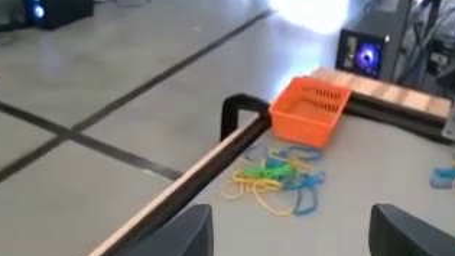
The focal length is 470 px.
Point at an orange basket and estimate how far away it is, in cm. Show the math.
Location: (317, 104)
Endpoints: (275, 102), (337, 121)
Apparent span = sqrt((337 - 275)^2 + (121 - 102)^2) = 65 px
Real span: about 11.7 cm
Distance = focal length * real span / apparent span = 470 * 11.7 / 65 = 84.6 cm
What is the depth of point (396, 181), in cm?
72.5
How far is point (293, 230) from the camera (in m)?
0.62
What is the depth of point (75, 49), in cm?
300.0
